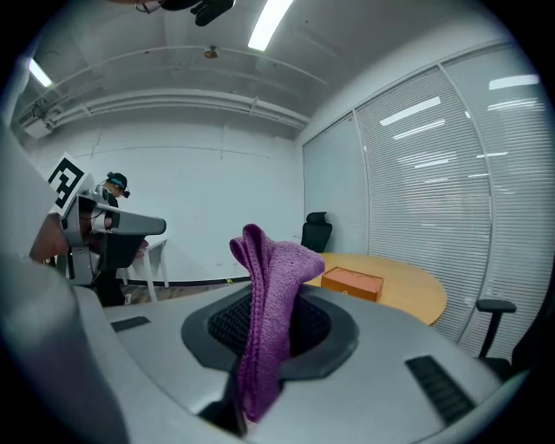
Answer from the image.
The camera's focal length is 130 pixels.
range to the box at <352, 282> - 48 cm
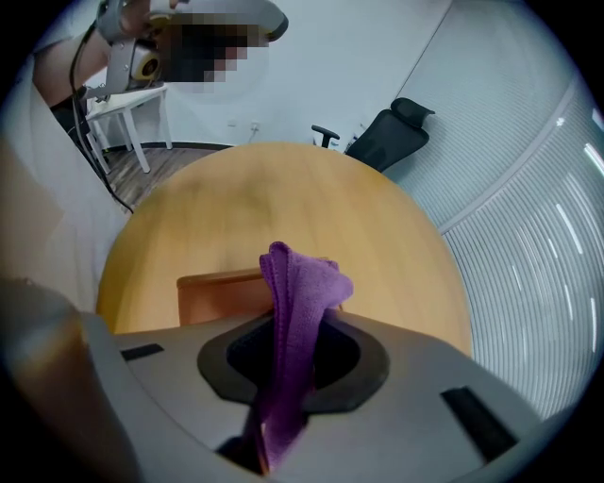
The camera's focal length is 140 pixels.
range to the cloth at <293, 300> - 8 cm
